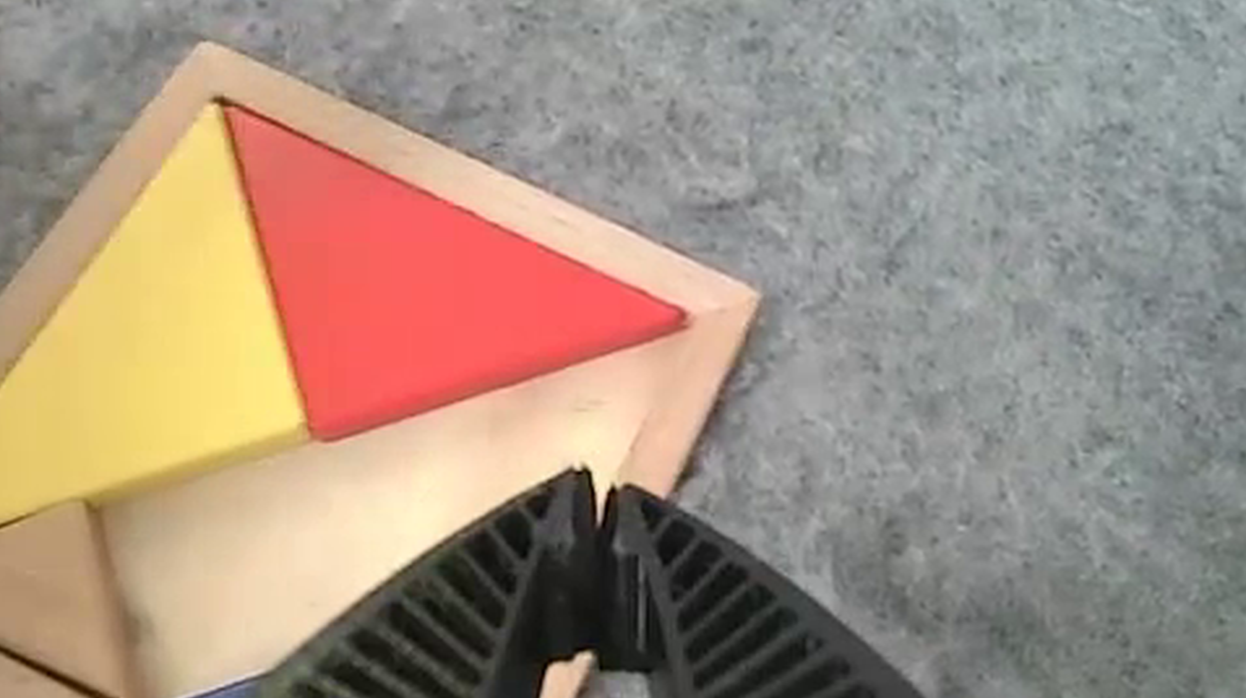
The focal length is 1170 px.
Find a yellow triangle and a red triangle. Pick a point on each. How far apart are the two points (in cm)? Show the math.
Yellow triangle: pixel (155, 376), depth ≈ 20.4 cm
Red triangle: pixel (415, 306), depth ≈ 21.2 cm
Offset across the image ≈ 4.5 cm
Depth offset = 21.2 - 20.4 = 0.8 cm
Total distance = √(offset across the image² + depth offset²) = √(4.5² + 0.8²) = 4.6 cm
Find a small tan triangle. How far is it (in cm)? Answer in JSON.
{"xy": [27, 587], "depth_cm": 19.0}
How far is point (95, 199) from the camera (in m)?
0.22
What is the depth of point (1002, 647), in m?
0.21
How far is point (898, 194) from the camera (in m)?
0.24
